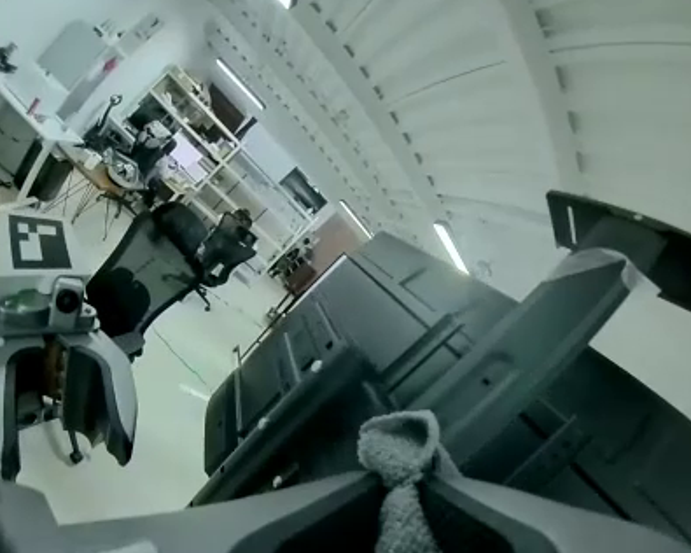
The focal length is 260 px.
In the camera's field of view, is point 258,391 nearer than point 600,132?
Yes

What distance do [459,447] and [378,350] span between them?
0.840ft

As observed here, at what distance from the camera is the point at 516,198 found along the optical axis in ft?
5.89

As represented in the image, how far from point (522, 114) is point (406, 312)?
158.9cm

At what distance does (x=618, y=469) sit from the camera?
0.12m

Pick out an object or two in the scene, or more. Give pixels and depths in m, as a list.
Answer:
- crumpled grey cloth [404, 511]: 0.067 m

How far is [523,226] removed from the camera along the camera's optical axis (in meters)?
1.92

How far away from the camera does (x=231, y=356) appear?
2957 mm

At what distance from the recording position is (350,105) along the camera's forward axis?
303.1cm

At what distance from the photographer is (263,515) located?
0.06 metres

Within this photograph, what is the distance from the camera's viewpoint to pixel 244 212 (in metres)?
4.26

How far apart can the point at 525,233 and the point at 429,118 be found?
1.27m

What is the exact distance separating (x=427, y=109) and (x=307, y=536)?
8.314ft

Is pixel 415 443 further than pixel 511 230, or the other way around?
pixel 511 230

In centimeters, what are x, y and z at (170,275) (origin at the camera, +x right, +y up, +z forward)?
(-89.3, 3.8, 130.2)

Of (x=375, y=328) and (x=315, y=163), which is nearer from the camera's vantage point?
(x=375, y=328)

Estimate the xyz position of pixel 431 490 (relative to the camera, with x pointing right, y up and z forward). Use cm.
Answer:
(2.7, -7.2, 6.7)

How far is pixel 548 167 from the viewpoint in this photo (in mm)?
1174
